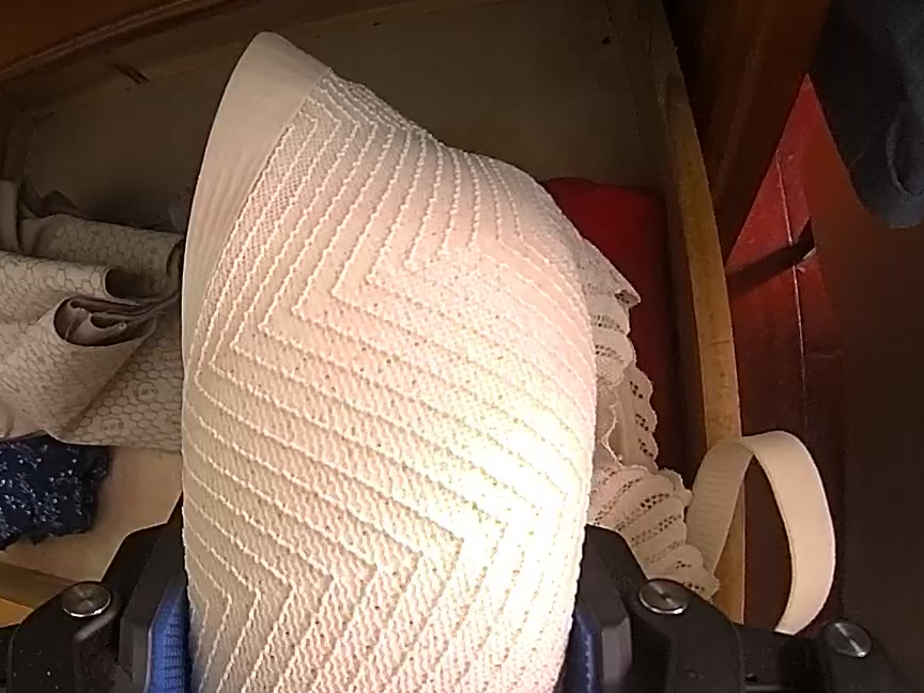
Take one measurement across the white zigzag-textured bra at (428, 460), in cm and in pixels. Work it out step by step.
Physical size ~ 5.6 cm
Endpoints: (183, 443), (593, 472)
Apparent size = sqrt((593 - 183)**2 + (472 - 443)**2) = 411 px
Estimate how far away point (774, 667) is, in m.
0.067
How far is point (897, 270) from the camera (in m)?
0.241
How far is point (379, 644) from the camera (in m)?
0.072
